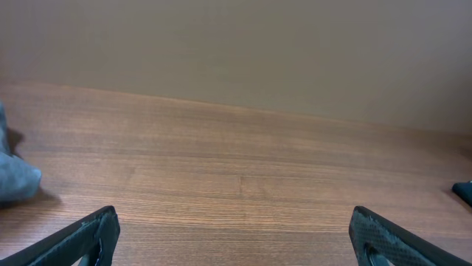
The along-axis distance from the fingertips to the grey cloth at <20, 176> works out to 0.134m.
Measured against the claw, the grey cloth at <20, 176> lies left.
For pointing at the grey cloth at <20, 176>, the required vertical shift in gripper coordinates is down.
